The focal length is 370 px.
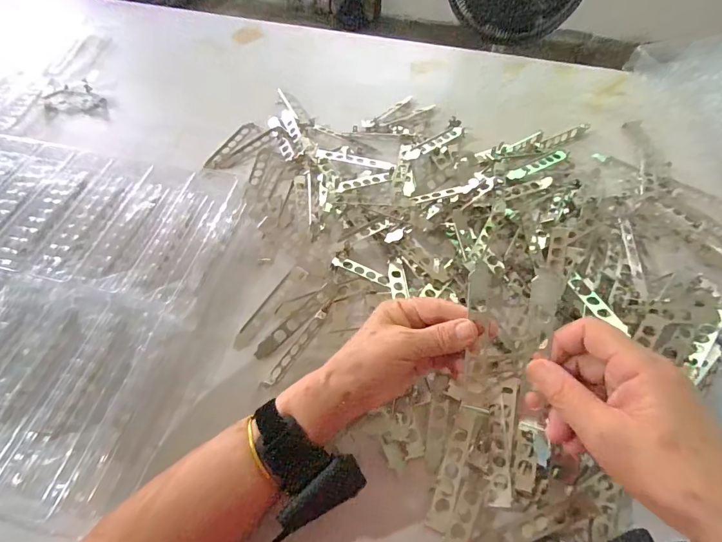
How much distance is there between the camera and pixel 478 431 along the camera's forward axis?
369 millimetres

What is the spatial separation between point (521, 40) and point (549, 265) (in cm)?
86.7

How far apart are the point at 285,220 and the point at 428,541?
397 mm

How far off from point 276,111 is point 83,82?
407 millimetres

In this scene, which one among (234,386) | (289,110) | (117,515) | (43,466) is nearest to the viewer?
(117,515)

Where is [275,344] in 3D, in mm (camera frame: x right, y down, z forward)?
(-96, 83, 421)

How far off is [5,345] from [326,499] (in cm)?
34.5

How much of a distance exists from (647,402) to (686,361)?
252 millimetres

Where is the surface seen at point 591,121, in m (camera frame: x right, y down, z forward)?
(0.383, -0.248, 0.620)

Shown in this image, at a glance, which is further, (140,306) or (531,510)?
(140,306)

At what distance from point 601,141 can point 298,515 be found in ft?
2.171

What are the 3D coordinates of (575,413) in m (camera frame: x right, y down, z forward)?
(0.136, 0.090, 0.236)

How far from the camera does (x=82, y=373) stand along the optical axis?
34.0cm

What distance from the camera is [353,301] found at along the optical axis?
1.475ft

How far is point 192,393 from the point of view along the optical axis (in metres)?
0.396

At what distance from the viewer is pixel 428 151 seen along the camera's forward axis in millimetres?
566

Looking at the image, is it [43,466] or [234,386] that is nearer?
[43,466]

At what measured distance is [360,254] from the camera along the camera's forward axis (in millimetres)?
484

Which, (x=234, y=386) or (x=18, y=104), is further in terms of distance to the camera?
(x=18, y=104)

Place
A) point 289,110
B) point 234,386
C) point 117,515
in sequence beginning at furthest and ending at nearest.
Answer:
point 289,110 > point 234,386 > point 117,515

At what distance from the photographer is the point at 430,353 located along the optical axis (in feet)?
1.001

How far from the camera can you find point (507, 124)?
24.77 inches

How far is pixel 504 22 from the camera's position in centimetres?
100.8
